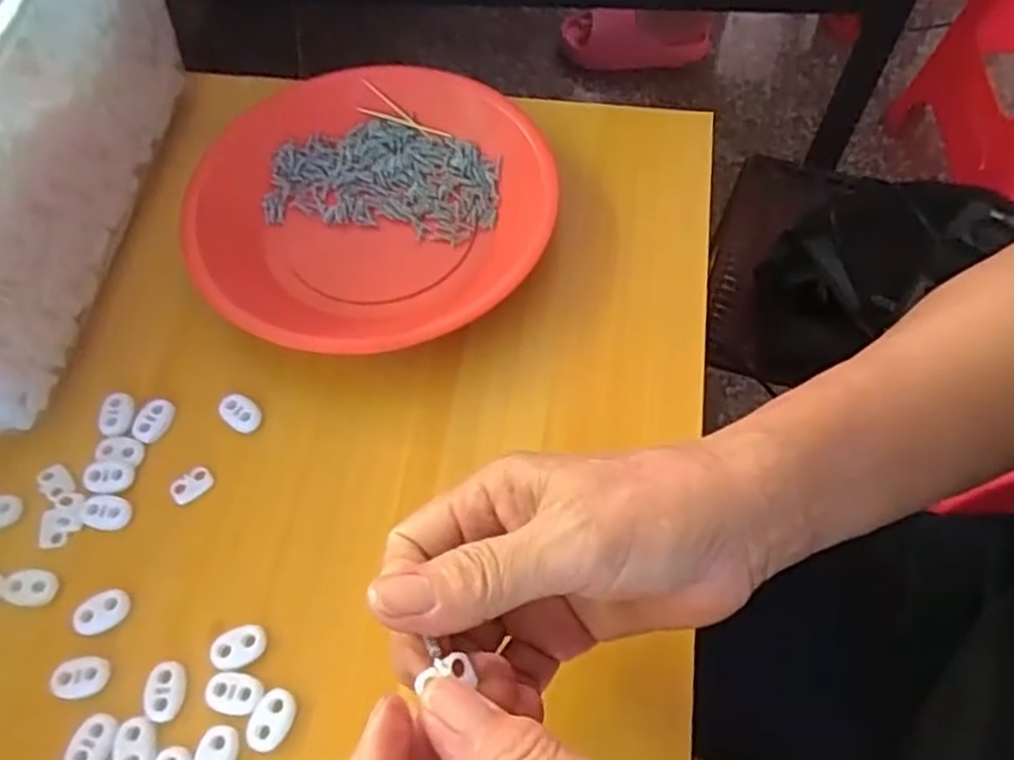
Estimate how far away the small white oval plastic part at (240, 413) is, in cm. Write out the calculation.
Opposite edges: (220, 400), (259, 426)
Real span: about 2.3 cm
Span in the image = sqrt((259 - 220)^2 + (426 - 400)^2) = 47 px
Focal length: about 750 px
Depth = focal length * real span / span in the image = 750 * 2.3 / 47 = 36.7 cm
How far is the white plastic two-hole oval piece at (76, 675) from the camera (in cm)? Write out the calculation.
Opposite edges: (50, 678), (109, 678)
Real span: about 2.4 cm
Span in the image = 109 - 50 = 59 px
Depth = focal length * real span / span in the image = 750 * 2.4 / 59 = 30.5 cm
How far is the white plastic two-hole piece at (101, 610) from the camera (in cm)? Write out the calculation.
Opposite edges: (72, 626), (130, 599)
Real span: about 2.7 cm
Span in the image = sqrt((130 - 72)^2 + (626 - 599)^2) = 64 px
Depth = focal length * real span / span in the image = 750 * 2.7 / 64 = 31.6 cm
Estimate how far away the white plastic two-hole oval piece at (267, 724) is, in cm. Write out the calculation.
Opposite edges: (286, 689), (255, 751)
Real span: about 2.7 cm
Span in the image = sqrt((286 - 255)^2 + (751 - 689)^2) = 69 px
Depth = focal length * real span / span in the image = 750 * 2.7 / 69 = 29.3 cm
